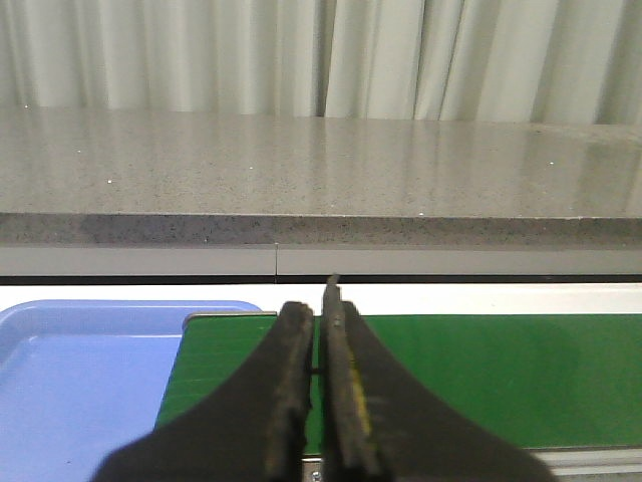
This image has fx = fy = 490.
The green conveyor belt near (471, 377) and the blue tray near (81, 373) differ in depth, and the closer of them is the green conveyor belt.
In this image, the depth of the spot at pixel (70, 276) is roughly 598 millimeters.
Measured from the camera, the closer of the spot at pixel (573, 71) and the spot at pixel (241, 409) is the spot at pixel (241, 409).
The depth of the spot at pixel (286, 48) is 1074 millimeters.
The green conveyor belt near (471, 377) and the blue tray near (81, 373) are 342 millimeters apart.
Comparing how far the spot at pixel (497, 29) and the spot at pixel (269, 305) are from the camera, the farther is the spot at pixel (497, 29).
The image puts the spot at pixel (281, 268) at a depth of 616 millimeters.
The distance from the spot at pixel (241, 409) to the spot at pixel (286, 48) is 1082 millimeters.
